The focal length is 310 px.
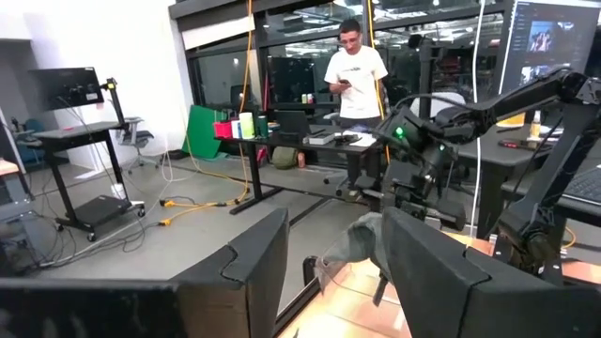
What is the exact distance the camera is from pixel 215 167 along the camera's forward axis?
5068 mm

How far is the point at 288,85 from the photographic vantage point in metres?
4.556

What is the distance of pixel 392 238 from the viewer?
0.284 ft

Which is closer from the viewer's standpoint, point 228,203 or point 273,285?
point 273,285

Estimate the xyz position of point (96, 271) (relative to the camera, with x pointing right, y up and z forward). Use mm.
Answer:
(-1616, -779, 2347)

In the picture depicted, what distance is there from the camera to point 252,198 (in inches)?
142.33

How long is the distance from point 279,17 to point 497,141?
3.817 m

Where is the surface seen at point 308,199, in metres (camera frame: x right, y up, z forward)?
(0.058, -0.320, 3.544)

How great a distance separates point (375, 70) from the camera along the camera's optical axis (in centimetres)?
277.7

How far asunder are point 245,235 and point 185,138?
588.7cm

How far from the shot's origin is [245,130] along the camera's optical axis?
2.829 metres

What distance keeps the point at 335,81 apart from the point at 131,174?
3.817 metres

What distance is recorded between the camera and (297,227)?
2933mm

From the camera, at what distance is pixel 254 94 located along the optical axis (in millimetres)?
4801

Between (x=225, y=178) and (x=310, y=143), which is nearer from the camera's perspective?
(x=310, y=143)

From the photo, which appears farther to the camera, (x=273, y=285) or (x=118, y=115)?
(x=118, y=115)

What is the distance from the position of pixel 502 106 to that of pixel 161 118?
5.396 m

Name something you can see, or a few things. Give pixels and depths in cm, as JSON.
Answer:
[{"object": "hat", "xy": [357, 238], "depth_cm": 52.6}]
